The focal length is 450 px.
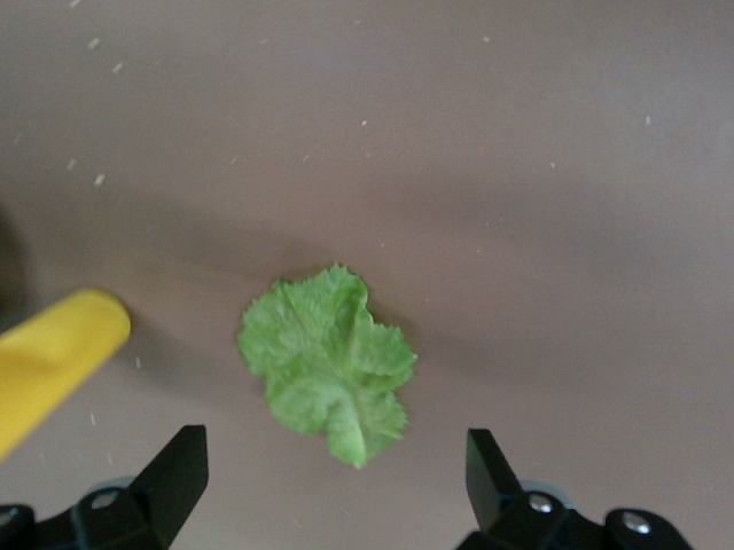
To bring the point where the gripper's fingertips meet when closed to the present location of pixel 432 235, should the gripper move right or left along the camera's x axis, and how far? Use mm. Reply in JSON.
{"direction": "right", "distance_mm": 51}

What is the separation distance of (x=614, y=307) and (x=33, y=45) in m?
0.39

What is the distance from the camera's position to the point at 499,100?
0.25m

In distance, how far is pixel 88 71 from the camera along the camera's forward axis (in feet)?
0.82

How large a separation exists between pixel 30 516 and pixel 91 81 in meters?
0.24

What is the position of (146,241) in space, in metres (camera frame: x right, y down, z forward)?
(-0.147, -0.024, 0.290)

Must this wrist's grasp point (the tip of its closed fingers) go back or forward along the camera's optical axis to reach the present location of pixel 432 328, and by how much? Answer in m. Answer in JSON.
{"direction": "forward", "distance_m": 0.144}

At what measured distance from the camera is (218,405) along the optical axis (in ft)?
1.13

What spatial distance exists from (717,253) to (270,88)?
0.29 m

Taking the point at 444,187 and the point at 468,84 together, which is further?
the point at 444,187

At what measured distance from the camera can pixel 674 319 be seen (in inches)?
11.72

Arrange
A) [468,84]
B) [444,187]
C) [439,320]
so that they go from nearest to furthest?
[468,84]
[444,187]
[439,320]

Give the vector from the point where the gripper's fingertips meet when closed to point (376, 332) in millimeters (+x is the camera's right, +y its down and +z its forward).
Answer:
(15, -23, 129)

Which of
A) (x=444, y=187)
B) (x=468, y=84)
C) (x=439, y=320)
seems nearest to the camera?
(x=468, y=84)

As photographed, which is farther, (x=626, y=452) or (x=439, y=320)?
(x=626, y=452)

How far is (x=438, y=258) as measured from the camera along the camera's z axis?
287 mm

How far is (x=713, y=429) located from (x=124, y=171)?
1.493 feet

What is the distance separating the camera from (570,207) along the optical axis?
0.886 ft

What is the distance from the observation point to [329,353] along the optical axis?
30.9 cm

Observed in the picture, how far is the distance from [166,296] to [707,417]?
0.41m

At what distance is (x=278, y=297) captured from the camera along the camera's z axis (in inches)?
11.79

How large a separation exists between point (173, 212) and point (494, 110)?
0.673ft

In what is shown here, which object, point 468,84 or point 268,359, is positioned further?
point 268,359

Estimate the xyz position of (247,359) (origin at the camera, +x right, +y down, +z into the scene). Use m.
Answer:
(-0.089, 0.060, 0.322)

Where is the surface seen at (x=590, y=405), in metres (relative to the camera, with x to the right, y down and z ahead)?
(0.164, 0.096, 0.329)

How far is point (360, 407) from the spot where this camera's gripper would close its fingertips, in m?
0.17

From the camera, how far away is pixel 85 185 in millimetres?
277
